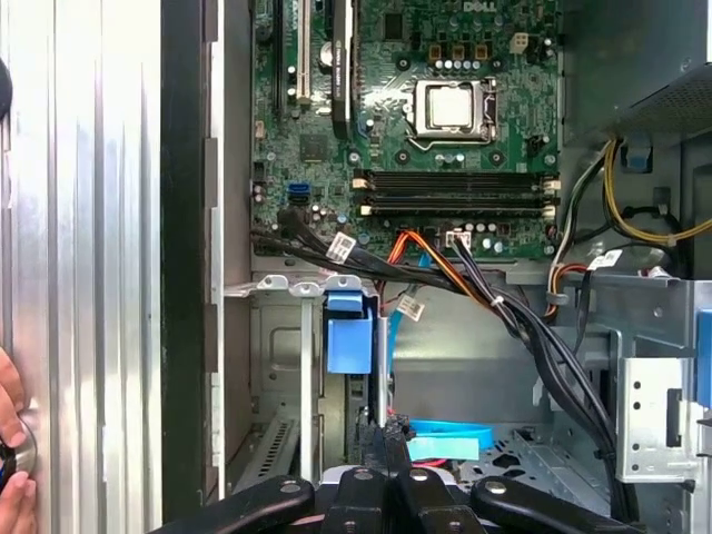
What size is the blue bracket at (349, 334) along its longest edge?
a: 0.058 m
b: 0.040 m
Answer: b
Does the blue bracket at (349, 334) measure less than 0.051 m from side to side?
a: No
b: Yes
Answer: b
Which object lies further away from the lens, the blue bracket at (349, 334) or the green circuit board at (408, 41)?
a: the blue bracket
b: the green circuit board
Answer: b
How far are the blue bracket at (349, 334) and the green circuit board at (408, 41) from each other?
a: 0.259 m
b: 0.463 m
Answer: a
